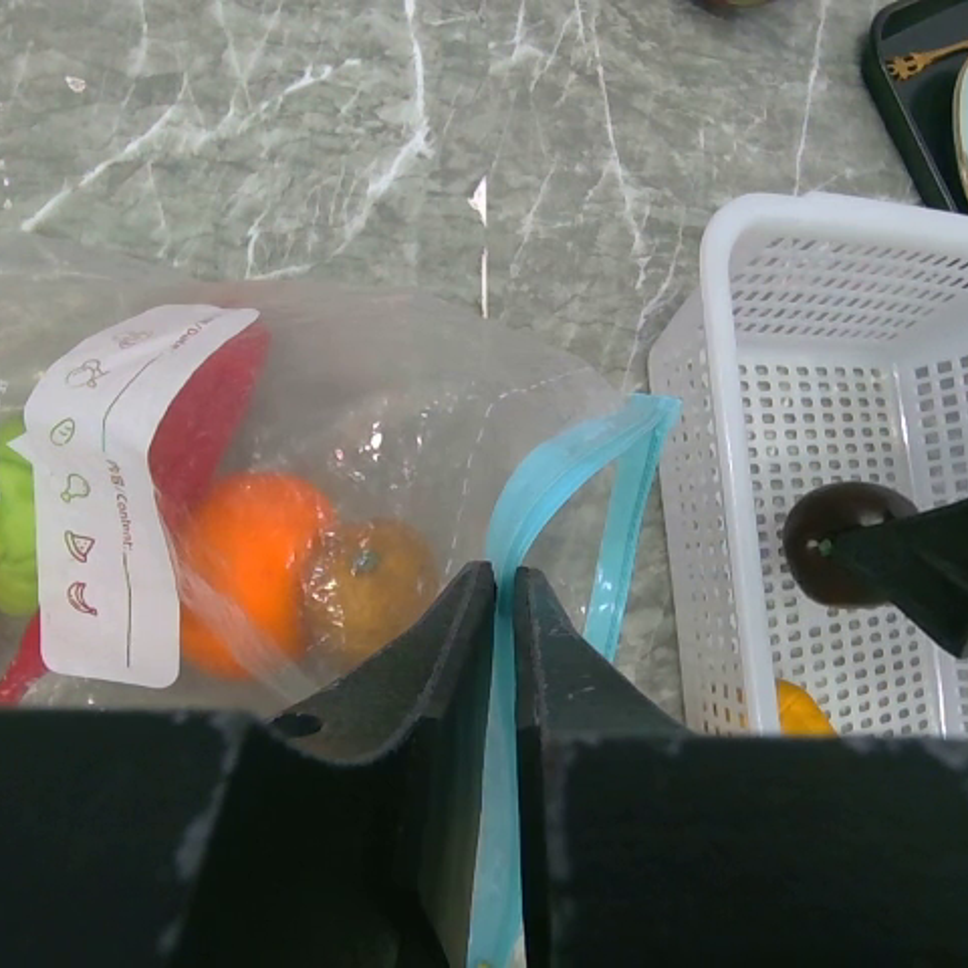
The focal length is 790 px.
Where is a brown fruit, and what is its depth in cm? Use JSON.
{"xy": [374, 575], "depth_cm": 26.4}
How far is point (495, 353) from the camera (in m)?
0.384
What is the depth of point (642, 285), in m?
0.431
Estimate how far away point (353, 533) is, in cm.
27.3
